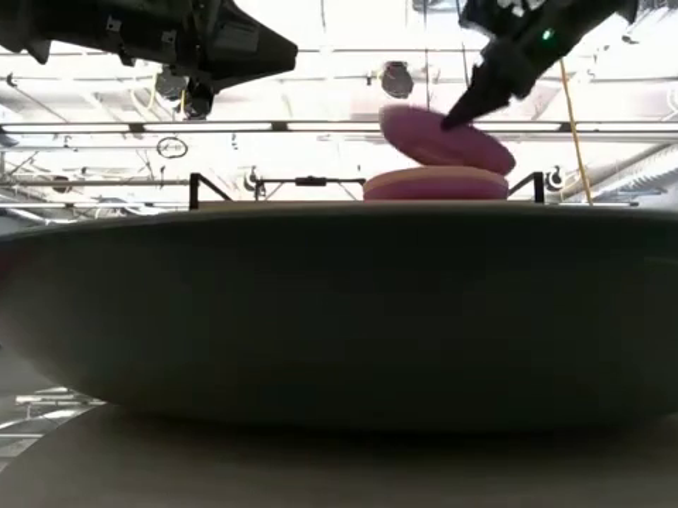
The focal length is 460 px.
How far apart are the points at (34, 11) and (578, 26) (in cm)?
48.0
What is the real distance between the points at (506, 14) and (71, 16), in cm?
38.8
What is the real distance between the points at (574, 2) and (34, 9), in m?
0.471
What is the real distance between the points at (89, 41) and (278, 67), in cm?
15.2
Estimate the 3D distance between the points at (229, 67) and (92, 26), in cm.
10.7
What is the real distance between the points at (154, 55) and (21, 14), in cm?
9.6
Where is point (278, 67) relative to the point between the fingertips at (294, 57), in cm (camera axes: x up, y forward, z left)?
-0.7, 0.5, 1.4
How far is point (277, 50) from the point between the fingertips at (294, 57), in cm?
2.3
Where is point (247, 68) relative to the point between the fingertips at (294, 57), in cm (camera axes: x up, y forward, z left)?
-0.9, 0.3, 4.2
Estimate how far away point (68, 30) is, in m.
0.363
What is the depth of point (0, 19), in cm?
36.8
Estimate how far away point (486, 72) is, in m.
0.476
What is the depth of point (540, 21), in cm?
46.0
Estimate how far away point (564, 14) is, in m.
0.454
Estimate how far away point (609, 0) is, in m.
0.443
